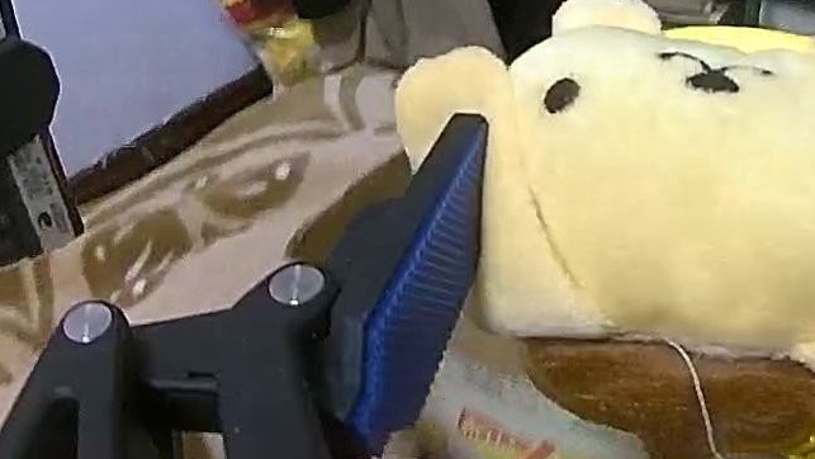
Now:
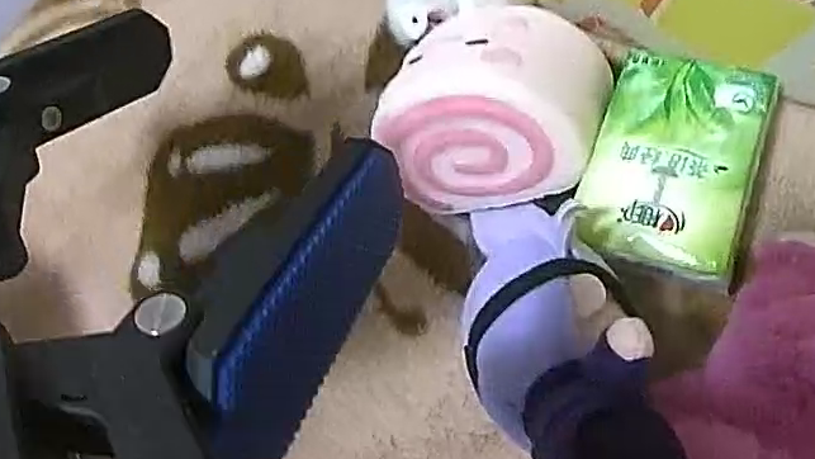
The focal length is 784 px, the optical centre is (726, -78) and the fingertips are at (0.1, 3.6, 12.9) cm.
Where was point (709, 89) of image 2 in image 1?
out of view
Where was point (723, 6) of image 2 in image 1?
out of view
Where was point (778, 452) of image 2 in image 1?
out of view
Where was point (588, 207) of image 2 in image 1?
out of view
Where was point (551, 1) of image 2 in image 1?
[435, 452]
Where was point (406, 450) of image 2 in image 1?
out of view
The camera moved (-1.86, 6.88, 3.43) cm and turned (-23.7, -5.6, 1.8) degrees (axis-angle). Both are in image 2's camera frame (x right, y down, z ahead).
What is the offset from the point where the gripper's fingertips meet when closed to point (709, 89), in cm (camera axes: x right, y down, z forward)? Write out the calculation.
Match in image 1: out of view, so can't triangulate
Estimated depth: about 25.6 cm
Right of the camera = (x - centre x) * depth / focal length = (709 - 726) * 25.6 / 784 = -0.6 cm
Down from the camera = (y - centre y) * depth / focal length = (89 - (-78)) * 25.6 / 784 = 5.5 cm
From the fingertips = (right, down, depth) - fingertips = (-0.6, 5.5, 25.6) - (0.1, 3.6, 12.9) = (-0.7, 1.9, 12.7) cm
If I closed now, would that point be between the fingertips? no
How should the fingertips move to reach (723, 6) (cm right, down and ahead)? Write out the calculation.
Match in image 1: out of view, so can't triangulate
Estimated depth: about 26.1 cm
Right of the camera = (x - centre x) * depth / focal length = (723 - 726) * 26.1 / 784 = -0.1 cm
Down from the camera = (y - centre y) * depth / focal length = (6 - (-78)) * 26.1 / 784 = 2.8 cm
From the fingertips = (right, down, depth) - fingertips = (-0.1, 2.8, 26.1) - (0.1, 3.6, 12.9) = (-0.2, -0.8, 13.2) cm
If I closed now, would that point be between the fingertips? no
